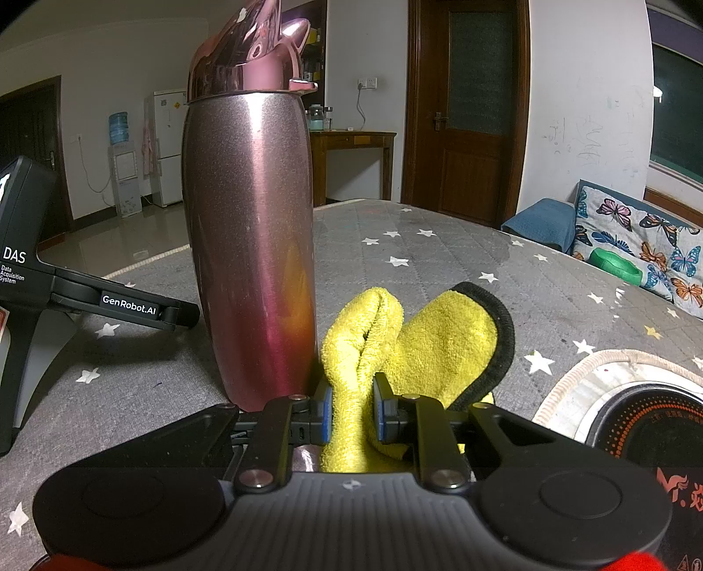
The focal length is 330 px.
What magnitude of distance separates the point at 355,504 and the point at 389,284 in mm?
274

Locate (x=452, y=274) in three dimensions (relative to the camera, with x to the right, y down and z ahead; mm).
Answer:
(108, -35, 337)

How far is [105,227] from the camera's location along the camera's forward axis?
2.853m

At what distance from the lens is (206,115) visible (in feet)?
0.315

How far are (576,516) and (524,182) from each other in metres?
2.161

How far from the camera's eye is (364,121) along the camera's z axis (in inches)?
92.03

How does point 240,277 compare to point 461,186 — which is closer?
point 240,277

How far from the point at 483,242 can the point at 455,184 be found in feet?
7.056

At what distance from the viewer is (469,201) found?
2.282 m

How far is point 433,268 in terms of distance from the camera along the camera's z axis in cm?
34.8

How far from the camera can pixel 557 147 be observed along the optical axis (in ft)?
4.895

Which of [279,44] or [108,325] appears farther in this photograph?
[108,325]

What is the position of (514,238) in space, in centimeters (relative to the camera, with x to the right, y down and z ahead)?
(25.5, -10.8, 45.7)

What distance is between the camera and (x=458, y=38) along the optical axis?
5.676 ft

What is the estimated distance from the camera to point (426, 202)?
2452 mm

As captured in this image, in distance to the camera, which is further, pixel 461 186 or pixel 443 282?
pixel 461 186

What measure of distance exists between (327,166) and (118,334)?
2769mm

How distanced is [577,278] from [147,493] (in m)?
0.450

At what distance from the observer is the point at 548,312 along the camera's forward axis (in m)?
0.276

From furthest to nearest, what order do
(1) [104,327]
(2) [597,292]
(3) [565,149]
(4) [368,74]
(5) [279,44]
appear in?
1. (4) [368,74]
2. (3) [565,149]
3. (2) [597,292]
4. (1) [104,327]
5. (5) [279,44]

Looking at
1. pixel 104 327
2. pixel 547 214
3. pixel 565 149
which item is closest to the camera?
pixel 104 327

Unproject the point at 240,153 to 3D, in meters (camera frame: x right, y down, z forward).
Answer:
(-0.040, -0.056, 0.103)

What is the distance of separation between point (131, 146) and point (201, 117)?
4.173 metres
